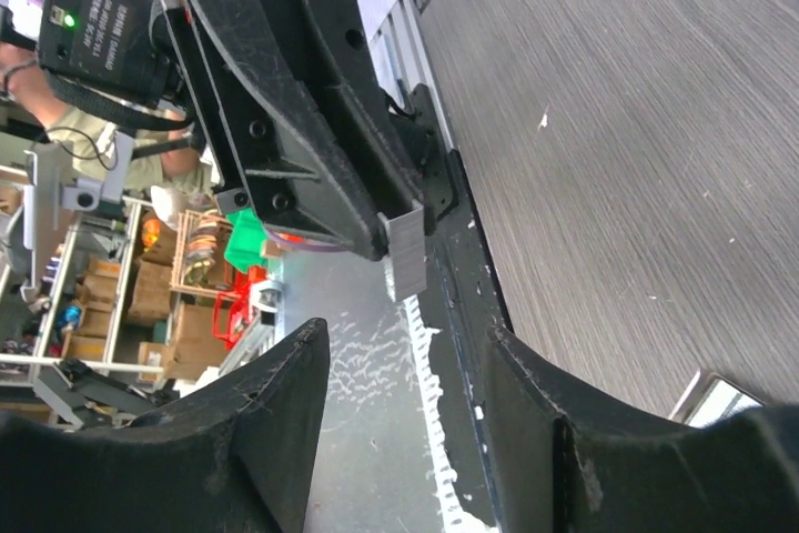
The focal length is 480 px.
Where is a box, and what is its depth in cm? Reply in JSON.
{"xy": [150, 310], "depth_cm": 348.5}
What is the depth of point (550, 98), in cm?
42.1
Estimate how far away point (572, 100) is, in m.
0.401
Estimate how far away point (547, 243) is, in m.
0.392
